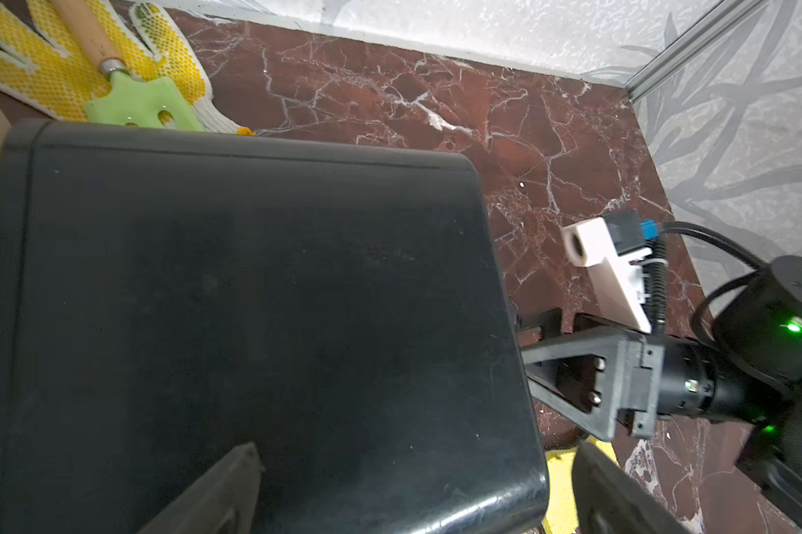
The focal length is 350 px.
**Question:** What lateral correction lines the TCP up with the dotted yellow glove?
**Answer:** 29.9 cm to the left

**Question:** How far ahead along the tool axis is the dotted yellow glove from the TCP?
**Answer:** approximately 25.1 cm

